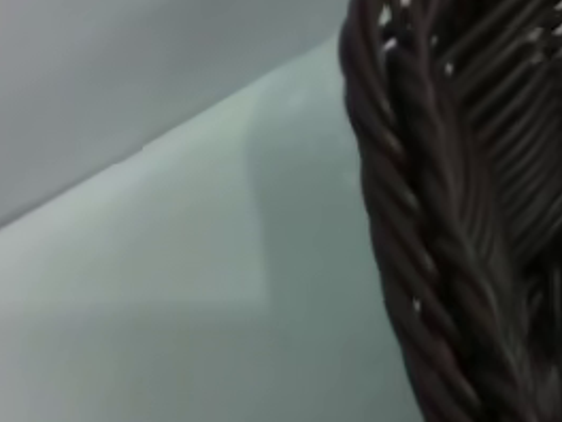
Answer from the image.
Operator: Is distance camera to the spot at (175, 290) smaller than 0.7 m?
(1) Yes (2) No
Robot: (1) Yes
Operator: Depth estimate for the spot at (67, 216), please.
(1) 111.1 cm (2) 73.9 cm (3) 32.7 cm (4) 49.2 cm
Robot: (3) 32.7 cm
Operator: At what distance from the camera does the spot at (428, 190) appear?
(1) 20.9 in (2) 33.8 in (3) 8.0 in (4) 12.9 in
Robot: (3) 8.0 in
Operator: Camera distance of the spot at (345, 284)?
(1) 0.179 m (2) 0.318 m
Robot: (2) 0.318 m
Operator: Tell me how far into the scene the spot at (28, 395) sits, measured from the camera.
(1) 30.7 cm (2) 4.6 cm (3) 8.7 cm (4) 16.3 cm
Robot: (1) 30.7 cm
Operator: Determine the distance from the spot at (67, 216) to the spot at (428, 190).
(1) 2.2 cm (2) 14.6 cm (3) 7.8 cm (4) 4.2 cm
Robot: (2) 14.6 cm
